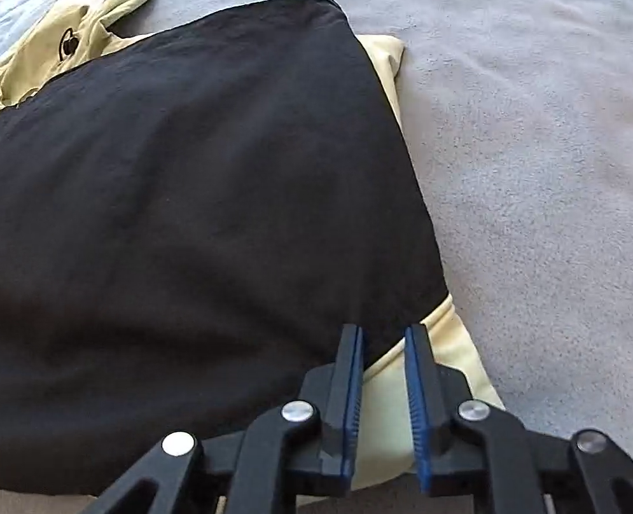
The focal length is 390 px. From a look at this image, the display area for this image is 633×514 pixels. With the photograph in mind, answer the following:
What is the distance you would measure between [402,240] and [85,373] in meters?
0.14

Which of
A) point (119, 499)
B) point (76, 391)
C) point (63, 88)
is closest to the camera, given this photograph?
point (119, 499)

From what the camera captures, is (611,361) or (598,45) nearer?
(611,361)

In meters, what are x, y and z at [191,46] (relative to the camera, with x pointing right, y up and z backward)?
(-0.085, 0.130, -0.214)

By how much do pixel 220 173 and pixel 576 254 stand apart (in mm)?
153

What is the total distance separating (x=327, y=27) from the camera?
0.20m

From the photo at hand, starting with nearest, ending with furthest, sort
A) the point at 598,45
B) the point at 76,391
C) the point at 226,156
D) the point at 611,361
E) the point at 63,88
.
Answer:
1. the point at 611,361
2. the point at 76,391
3. the point at 226,156
4. the point at 598,45
5. the point at 63,88

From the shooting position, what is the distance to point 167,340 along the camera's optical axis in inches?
5.24

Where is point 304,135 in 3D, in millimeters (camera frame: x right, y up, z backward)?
(-6, 52, -162)

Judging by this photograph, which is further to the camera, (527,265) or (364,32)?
(364,32)

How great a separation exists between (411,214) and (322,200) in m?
0.03

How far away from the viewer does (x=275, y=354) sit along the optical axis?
0.13 meters

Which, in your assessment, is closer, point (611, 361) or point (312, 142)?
point (611, 361)

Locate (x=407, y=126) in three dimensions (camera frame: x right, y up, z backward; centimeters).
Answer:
(4.4, 6.5, -18.2)

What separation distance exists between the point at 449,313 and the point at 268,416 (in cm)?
7.3

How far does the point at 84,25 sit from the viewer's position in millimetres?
269

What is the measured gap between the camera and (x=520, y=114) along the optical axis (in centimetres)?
17.5

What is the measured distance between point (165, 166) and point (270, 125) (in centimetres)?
5.2

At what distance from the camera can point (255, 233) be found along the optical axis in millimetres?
147

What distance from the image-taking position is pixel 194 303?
137mm

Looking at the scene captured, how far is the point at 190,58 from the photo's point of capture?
8.14 inches

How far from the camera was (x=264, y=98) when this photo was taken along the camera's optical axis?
17.8cm

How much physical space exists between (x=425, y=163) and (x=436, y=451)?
5.25 inches
